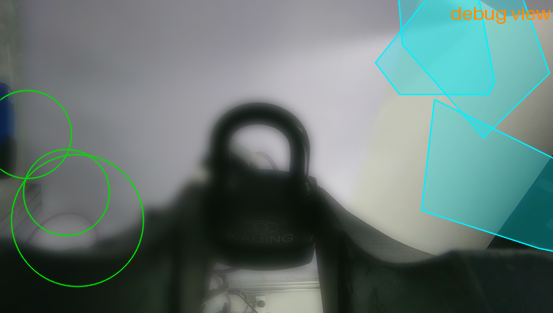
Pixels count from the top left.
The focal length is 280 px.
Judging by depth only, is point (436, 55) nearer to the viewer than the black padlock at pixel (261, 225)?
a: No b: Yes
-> a
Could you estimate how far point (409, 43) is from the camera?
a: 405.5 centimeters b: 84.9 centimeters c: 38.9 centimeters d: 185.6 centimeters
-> b
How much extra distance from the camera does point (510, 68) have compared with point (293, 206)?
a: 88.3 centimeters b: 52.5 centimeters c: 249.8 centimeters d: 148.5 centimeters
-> a
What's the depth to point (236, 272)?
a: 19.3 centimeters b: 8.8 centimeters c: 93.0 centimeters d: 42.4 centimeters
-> c
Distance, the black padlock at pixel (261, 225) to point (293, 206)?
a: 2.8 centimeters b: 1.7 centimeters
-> b
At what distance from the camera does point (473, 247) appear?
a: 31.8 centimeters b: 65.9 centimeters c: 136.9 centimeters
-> c
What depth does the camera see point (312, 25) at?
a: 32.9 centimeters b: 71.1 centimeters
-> b
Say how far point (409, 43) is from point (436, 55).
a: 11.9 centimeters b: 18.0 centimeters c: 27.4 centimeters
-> a
